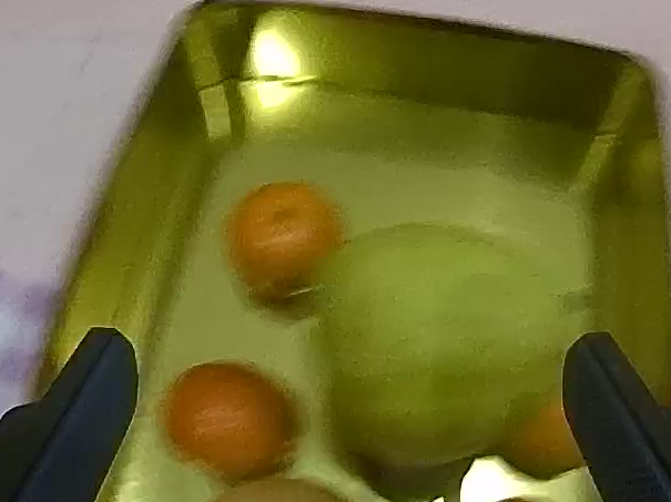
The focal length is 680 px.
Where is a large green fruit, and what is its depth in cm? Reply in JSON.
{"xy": [445, 328], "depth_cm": 14.0}
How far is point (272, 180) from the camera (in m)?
0.255
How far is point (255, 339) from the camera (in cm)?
22.2
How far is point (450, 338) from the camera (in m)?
0.139
